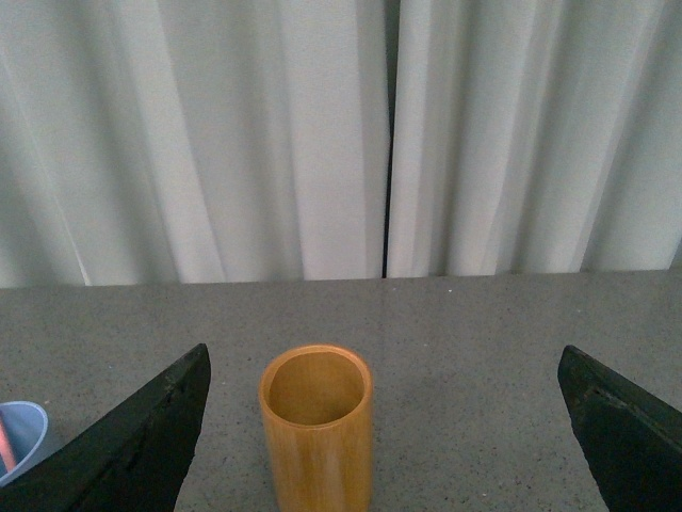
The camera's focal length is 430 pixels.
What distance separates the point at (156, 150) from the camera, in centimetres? The depth is 56.8 cm.
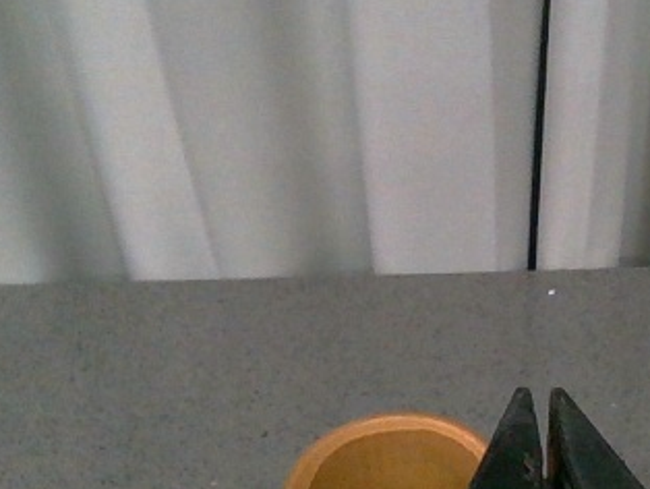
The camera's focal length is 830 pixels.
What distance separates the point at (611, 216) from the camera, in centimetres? The depth is 61.6 cm.
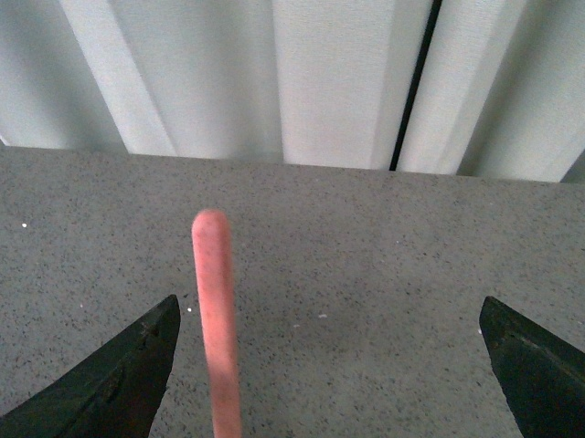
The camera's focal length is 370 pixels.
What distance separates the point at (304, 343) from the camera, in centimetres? The depth is 26.6 cm.
